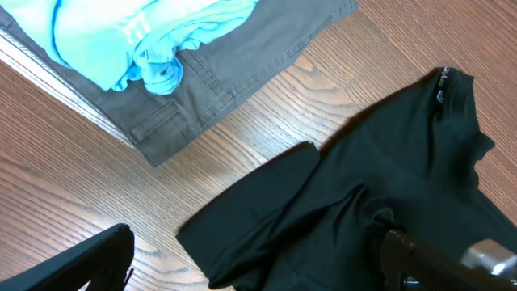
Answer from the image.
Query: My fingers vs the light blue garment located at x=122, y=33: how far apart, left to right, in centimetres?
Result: Approximately 10.5 cm to the left.
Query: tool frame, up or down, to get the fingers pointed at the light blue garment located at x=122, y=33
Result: It's up in the gripper's frame.
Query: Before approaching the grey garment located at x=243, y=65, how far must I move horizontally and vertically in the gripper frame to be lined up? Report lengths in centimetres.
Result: The gripper should go 1.4 cm to the left and 3.4 cm up.
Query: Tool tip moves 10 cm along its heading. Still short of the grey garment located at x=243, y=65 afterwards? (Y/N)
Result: Y.
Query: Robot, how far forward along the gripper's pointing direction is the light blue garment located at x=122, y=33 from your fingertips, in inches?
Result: 5.7 in or so.
